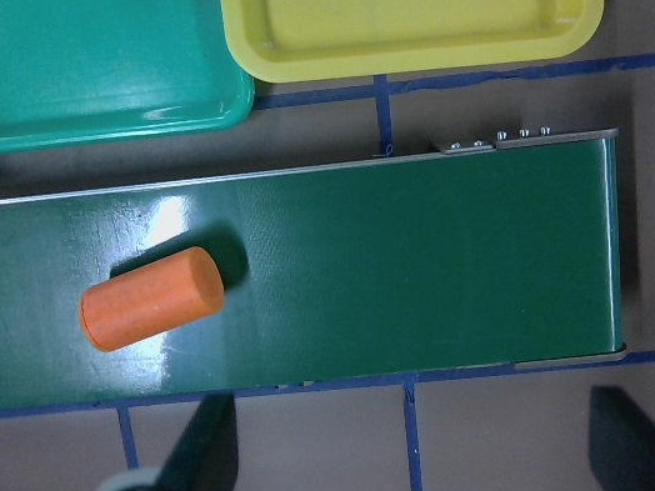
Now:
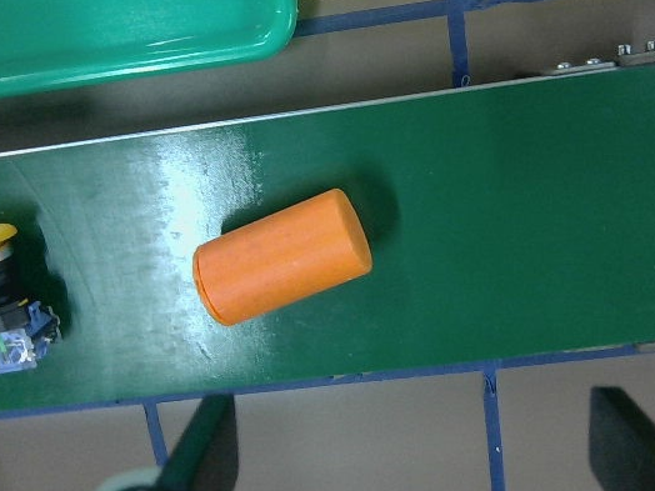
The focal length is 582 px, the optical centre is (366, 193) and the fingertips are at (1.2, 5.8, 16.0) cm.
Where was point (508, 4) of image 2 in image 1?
[423, 90]
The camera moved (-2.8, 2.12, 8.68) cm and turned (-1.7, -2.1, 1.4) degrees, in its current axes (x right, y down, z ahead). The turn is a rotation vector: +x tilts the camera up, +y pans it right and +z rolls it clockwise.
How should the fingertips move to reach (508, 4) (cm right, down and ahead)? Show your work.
In image 1: (423, 90)
Lens distortion: small
With the camera's turn undone = (423, 90) rotated by (1.7, 2.1, -1.4) degrees = (442, 70)
Parallax in x = 442 - 508 = -66 px
Pixels from centre = 442 - 366 = 76 px
Depth = (focal length * move right - pixels from centre * move ahead) / parallax = (582 * (-2.8) - 76 * 8.68) / (-66) = (-1629.6 - 659.68) / (-66) = -2289.28 / (-66) = 34.7 cm
Right of the camera = (x - centre x) * depth / focal length = (508 - 366) * 34.7 / 582 = 8.5 cm
Down from the camera = (y - centre y) * depth / focal length = (4 - 193) * 34.7 / 582 = -11.3 cm
Offset = (right, down, depth) - fingertips = (8.5, -11.3, 34.7) - (1.2, 5.8, 16.0) = (7.3, -17.1, 18.7) cm
Between the fingers? no
